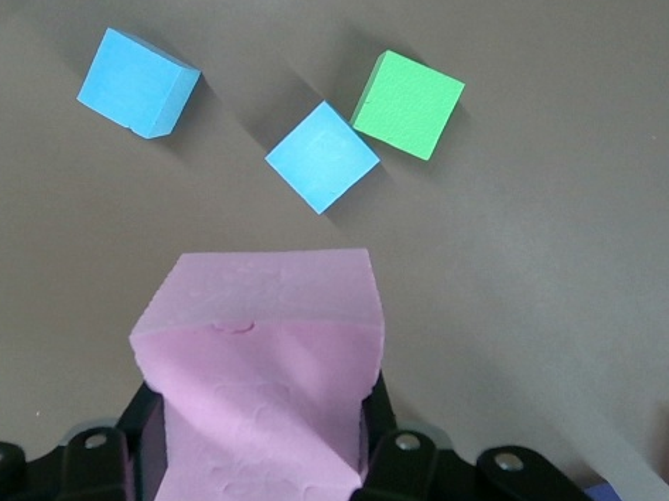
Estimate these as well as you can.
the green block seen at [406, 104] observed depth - 39.0 cm
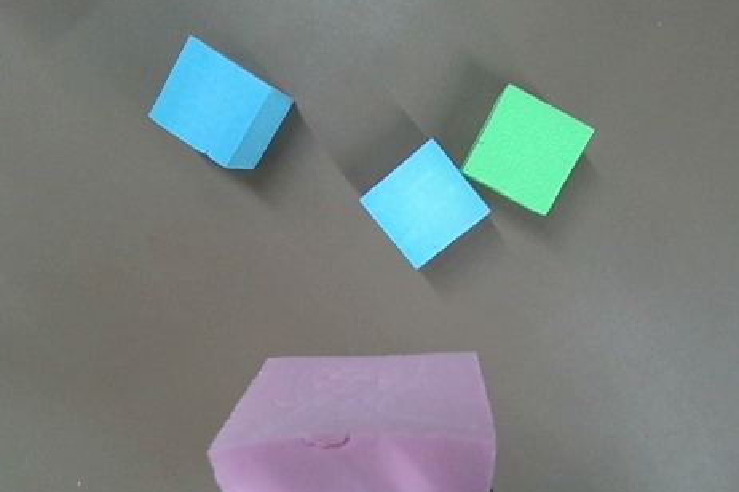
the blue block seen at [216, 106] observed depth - 39.2 cm
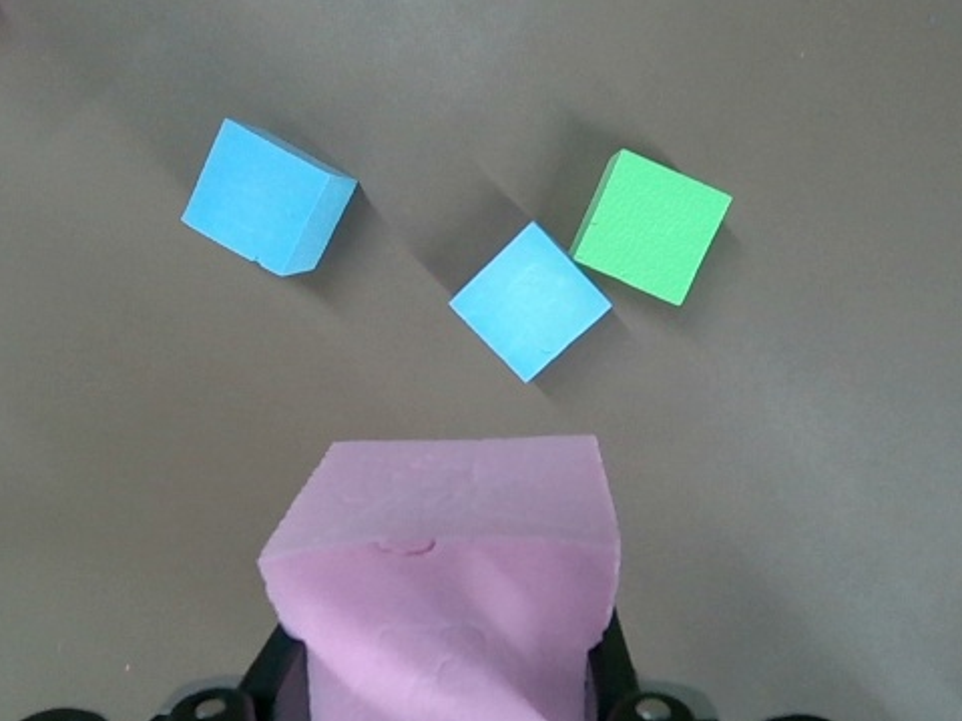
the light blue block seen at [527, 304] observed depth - 40.4 cm
